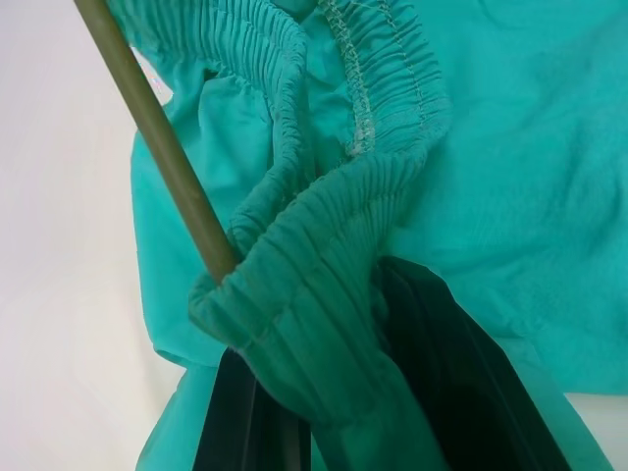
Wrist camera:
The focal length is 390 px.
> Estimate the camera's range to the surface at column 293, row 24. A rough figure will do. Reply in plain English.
From where the picture was taken, the surface at column 293, row 24 is about 4 inches away.
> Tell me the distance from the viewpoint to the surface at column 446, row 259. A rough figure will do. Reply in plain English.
The surface at column 446, row 259 sits 4 inches from the camera.
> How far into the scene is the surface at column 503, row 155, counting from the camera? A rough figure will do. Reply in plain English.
In this image, the depth of the surface at column 503, row 155 is roughly 4 inches.
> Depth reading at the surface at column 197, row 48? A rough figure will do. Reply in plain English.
The camera's distance to the surface at column 197, row 48 comes out to 5 inches.
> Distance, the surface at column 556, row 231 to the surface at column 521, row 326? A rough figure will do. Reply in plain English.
distance from the surface at column 556, row 231 to the surface at column 521, row 326 is roughly 1 inch
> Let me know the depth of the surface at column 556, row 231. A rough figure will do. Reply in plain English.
From the lens, the surface at column 556, row 231 is about 4 inches away.
